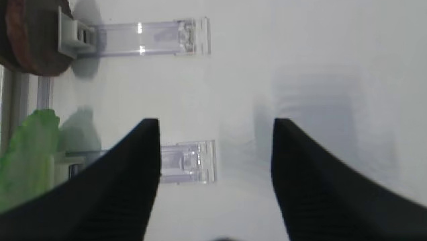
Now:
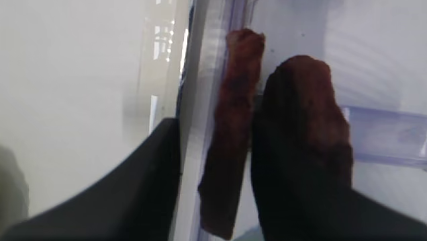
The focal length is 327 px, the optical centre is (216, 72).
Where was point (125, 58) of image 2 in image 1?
out of view
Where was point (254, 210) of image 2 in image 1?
[74, 100]
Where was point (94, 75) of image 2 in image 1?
out of view
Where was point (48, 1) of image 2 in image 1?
out of view
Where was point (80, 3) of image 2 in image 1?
out of view
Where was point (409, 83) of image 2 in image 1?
[152, 7]
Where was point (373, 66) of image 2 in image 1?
[129, 2]
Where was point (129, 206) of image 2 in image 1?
on the gripper
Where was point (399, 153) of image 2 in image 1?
[157, 49]
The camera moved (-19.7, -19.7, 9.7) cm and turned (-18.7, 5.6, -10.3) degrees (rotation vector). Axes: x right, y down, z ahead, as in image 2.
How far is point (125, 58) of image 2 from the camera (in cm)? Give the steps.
In image 1: out of view, so can't triangulate
Depth by eye ≈ 19.0 cm
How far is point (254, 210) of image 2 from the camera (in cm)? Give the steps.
In image 1: (74, 100)
Lens distortion: small
Corrected for the turn = (74, 100) rotated by (18.7, -5.6, 10.3) degrees = (34, -41)
Shift in y = -41 - 210 = -251 px
Pixels from centre = -41 - 72 = -113 px
Depth = (focal length * move down - pixels from centre * move ahead) / shift = (327 * (-19.7) - (-113) * 9.7) / (-251) = (-6441.9 - (-1096.1)) / (-251) = -5345.8 / (-251) = 21.3 cm
